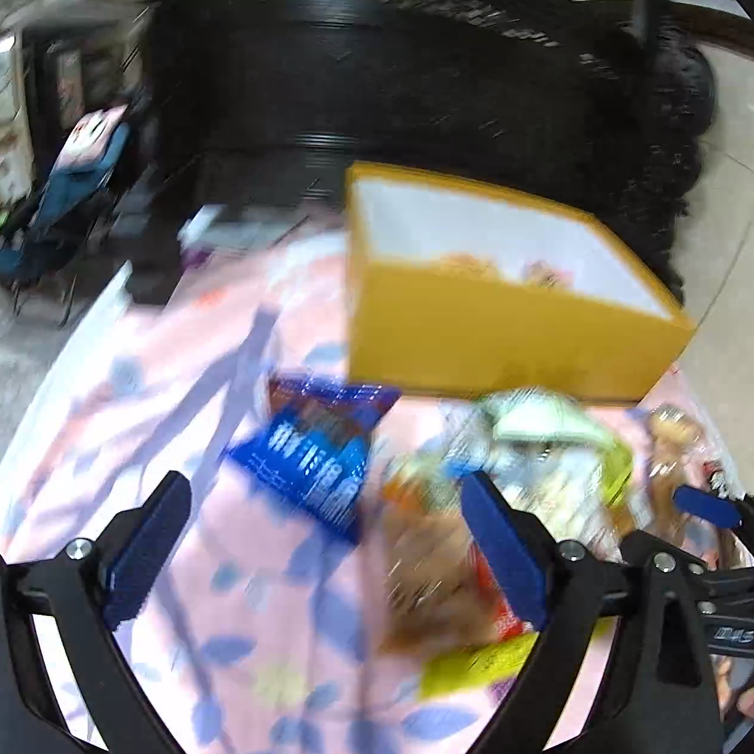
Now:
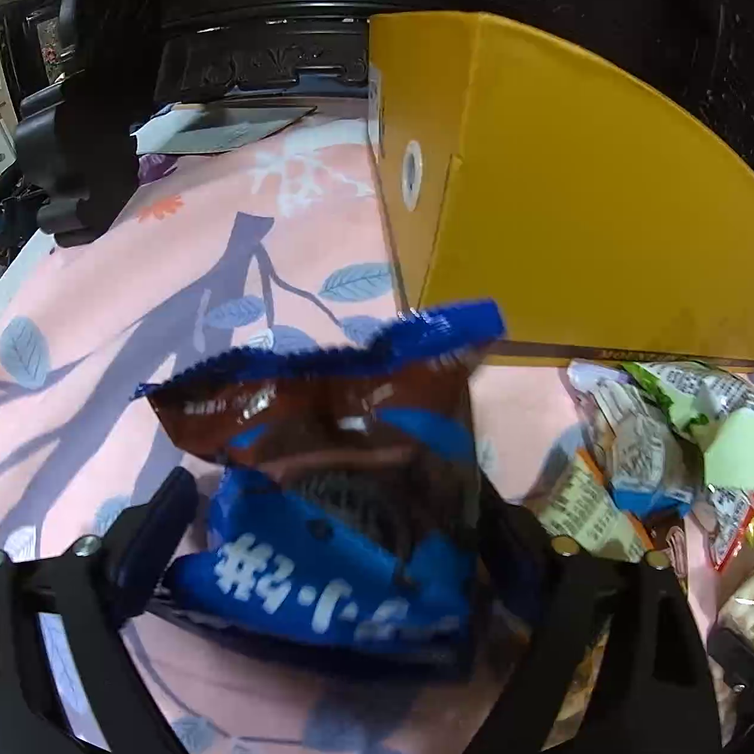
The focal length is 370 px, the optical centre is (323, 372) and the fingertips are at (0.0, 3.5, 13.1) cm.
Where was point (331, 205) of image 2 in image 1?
[316, 302]
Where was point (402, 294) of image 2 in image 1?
[349, 362]
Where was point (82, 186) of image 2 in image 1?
[153, 270]
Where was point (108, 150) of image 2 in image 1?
[171, 247]
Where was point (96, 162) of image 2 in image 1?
[165, 257]
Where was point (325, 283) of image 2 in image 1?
[310, 351]
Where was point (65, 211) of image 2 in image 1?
[147, 290]
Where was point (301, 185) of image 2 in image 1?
[298, 286]
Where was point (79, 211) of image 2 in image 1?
[155, 291]
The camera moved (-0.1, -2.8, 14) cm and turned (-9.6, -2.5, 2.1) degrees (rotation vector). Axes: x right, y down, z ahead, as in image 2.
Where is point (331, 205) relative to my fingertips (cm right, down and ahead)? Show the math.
In image 1: (316, 302)
Lens distortion: too large to triangulate
Estimated depth ≈ 20.7 cm
Right of the camera ≈ 0.5 cm
Down from the camera ≈ -10.0 cm
From the fingertips = (right, down, depth) − fingertips = (0.5, -10.0, 20.7) − (0.0, 3.5, 13.1) = (0.5, -13.5, 7.6) cm
Between the fingers? no
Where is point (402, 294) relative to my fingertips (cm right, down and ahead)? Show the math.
In image 1: (349, 362)
Lens distortion: small
Corrected for the turn = (349, 362) rotated by (9.6, 2.5, -2.1) degrees = (364, 298)
Shift in x = 364 − 402 = -38 px
Pixels from centre = 364 − 323 = 41 px
Depth = (focal length × move right − pixels from centre × move ahead) ÷ shift = (370 × (-0.1) − 41 × 14) ÷ (-38) = (-37 − 574) ÷ (-38) = -611 ÷ (-38) = 16.1 cm
Right of the camera = (x − centre x) × depth ÷ focal length = (402 − 323) × 16.1 ÷ 370 = 3.4 cm
Down from the camera = (y − centre y) × depth ÷ focal length = (294 − 372) × 16.1 ÷ 370 = -3.4 cm
From the fingertips = (right, down, depth) − fingertips = (3.4, -3.4, 16.1) − (0.0, 3.5, 13.1) = (3.4, -6.9, 3.0) cm
Between the fingers? no
